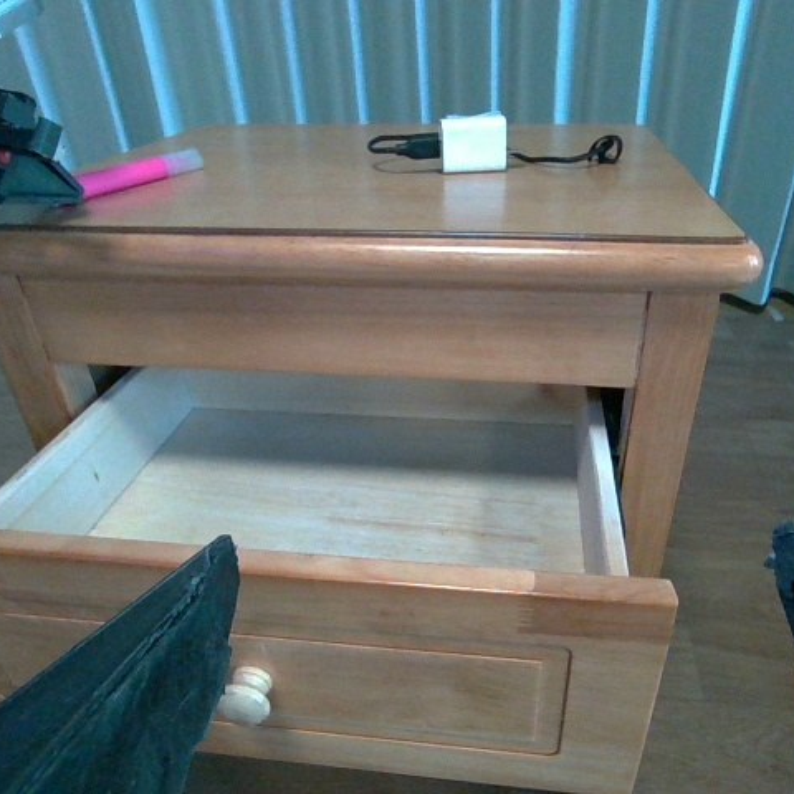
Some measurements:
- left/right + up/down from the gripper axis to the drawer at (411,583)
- Left 0.8 inches, down 4.9 inches.
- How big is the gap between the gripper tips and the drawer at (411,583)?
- 6.8 inches.
